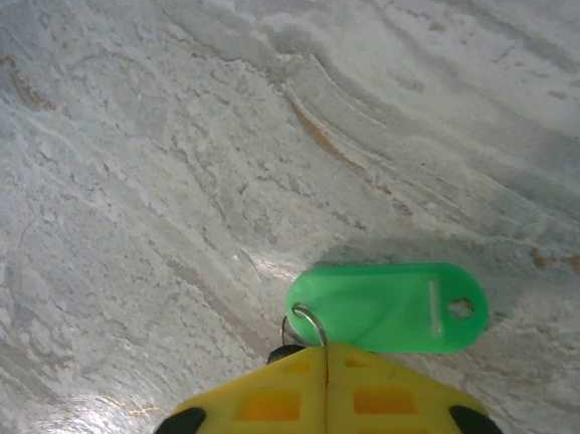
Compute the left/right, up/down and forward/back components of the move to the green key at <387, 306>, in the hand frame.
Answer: Right by 14 millimetres, up by 12 millimetres and forward by 6 millimetres.
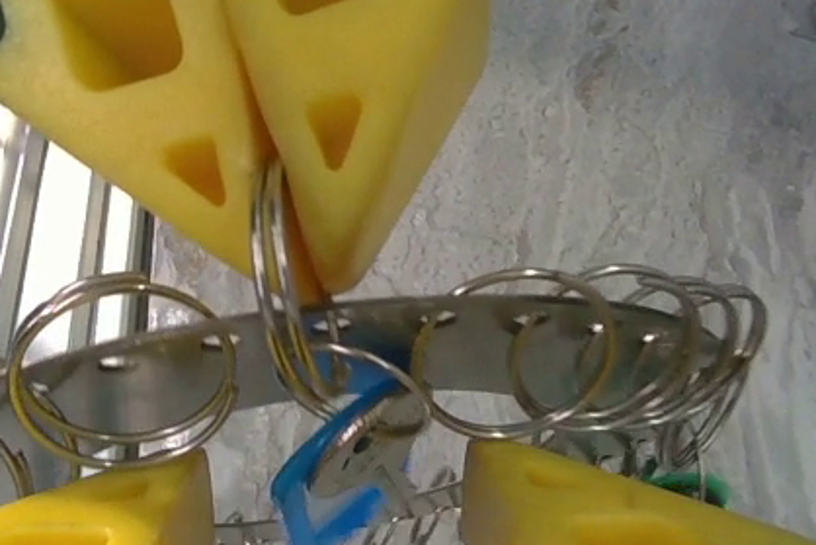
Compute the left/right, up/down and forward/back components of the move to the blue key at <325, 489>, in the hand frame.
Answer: Left by 2 millimetres, down by 1 millimetre and forward by 0 millimetres.
